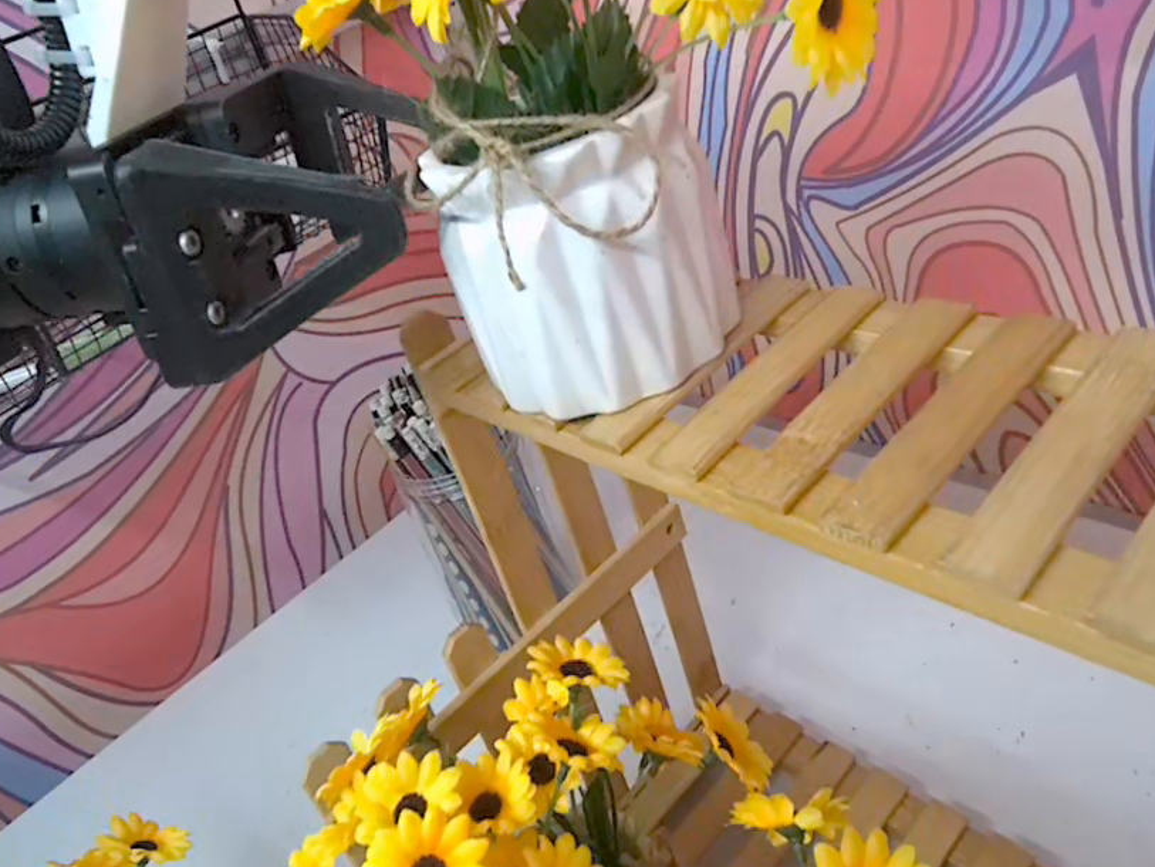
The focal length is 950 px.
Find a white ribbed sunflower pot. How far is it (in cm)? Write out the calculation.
Position in the image: (618, 311)
Edges: (458, 297), (721, 225)
Span in the image = √((721 - 458)² + (297 - 225)²) = 273 px
Physical span ≈ 8.6 cm
Distance = focal length · physical span / span in the image = 950 · 8.6 / 273 = 29.9 cm
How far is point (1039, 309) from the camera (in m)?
0.616
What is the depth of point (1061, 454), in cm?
23.2
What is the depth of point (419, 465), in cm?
58.0
